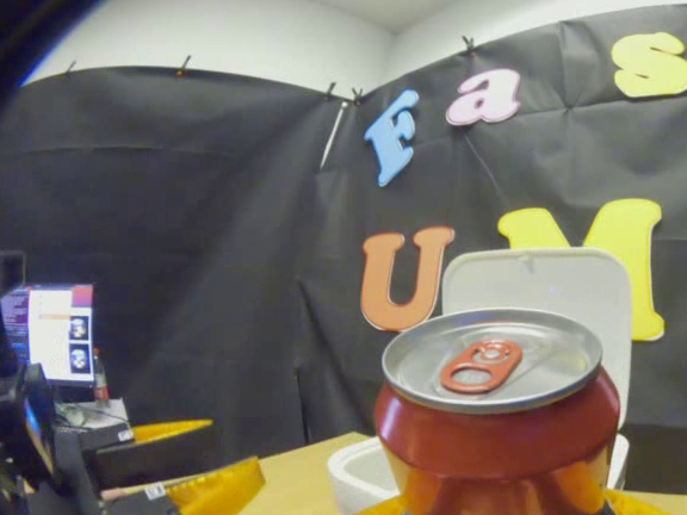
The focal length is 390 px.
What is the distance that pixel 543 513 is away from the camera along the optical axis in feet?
0.198

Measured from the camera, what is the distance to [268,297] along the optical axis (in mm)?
1255

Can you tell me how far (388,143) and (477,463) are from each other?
1233mm

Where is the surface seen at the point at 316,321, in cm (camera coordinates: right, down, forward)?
(-9.1, 22.2, 120.8)

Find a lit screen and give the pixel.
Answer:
(50, 332)

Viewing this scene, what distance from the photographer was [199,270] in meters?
1.185

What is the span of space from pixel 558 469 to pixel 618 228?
0.681 metres

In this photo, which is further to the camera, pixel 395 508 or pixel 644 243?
pixel 644 243

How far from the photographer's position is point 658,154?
51.9cm

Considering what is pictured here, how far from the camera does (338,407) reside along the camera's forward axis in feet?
3.631

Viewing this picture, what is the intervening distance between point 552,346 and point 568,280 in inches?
9.45

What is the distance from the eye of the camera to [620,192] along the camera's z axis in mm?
568

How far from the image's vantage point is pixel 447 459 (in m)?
0.067

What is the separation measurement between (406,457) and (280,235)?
50.08 inches

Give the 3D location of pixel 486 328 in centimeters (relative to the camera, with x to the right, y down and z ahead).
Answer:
(4.0, 2.3, 9.9)

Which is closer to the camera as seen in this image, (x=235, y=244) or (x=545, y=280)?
(x=545, y=280)

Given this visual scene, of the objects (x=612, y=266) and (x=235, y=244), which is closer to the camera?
(x=612, y=266)

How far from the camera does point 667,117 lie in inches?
20.15

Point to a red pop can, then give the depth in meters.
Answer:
(497,457), 0.062 meters

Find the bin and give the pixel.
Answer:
(353, 473)
